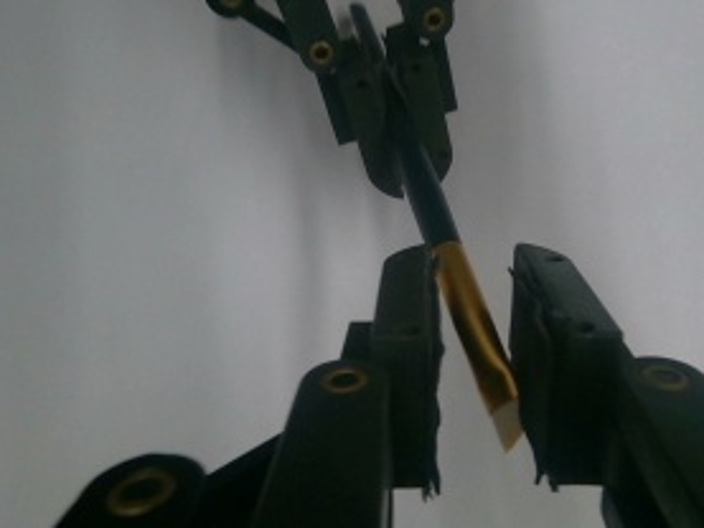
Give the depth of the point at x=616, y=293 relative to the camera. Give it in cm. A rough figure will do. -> Roughly 18 centimeters from the viewpoint.
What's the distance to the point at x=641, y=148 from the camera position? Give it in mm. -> 190 millimeters from the camera.
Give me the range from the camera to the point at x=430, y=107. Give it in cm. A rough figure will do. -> Looks like 14 centimeters.
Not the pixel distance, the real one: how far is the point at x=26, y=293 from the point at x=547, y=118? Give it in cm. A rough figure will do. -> Roughly 17 centimeters in a straight line.
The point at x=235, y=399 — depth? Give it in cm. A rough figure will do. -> Around 17 centimeters.
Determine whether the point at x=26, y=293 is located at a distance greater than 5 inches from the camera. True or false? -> true
